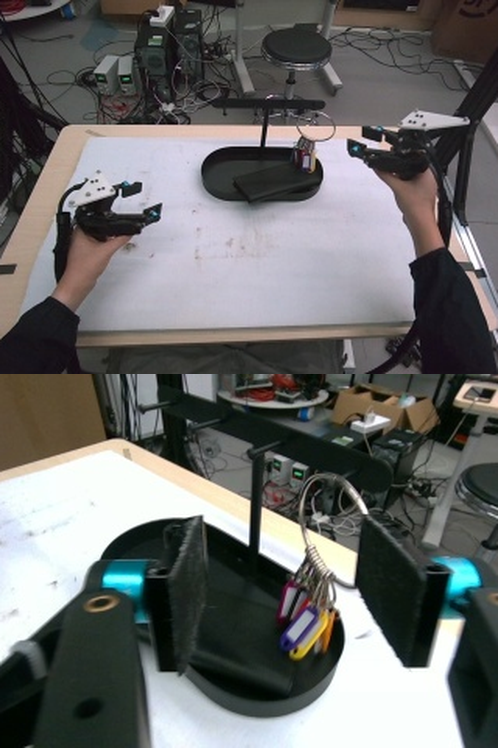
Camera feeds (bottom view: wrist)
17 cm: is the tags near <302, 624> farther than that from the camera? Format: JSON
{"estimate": true}
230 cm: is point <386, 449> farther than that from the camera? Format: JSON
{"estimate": false}
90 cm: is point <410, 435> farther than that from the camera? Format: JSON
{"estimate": true}
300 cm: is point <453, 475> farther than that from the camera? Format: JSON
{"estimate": false}
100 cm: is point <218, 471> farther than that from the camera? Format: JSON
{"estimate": true}
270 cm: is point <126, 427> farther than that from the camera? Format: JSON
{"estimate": false}
